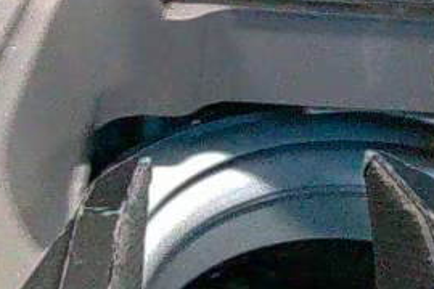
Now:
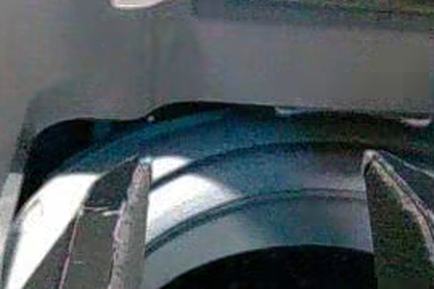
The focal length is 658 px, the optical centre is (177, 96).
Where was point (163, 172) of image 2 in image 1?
[203, 167]
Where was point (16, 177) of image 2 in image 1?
[84, 167]
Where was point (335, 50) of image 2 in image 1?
[362, 57]
